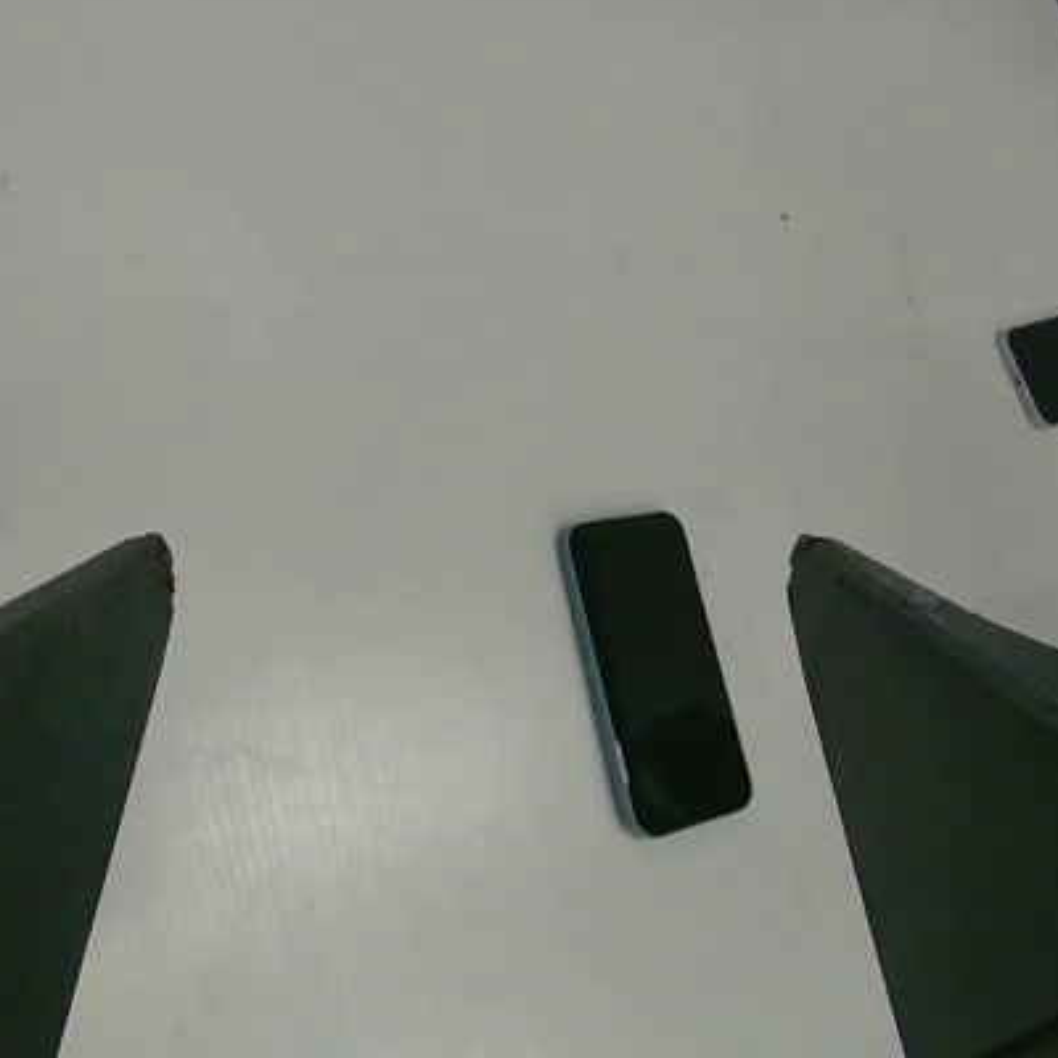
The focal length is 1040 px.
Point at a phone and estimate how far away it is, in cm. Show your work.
Pixel: (646, 636)
Edge pixels: (612, 518), (692, 825)
Apparent span = sqrt((692 - 612)^2 + (825 - 518)^2) = 317 px
Real span ≈ 14.5 cm
Distance = focal length * real span / apparent span = 1040 * 14.5 / 317 = 47.6 cm
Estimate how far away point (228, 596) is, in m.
0.421
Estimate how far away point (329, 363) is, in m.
0.472
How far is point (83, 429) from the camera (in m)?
0.416
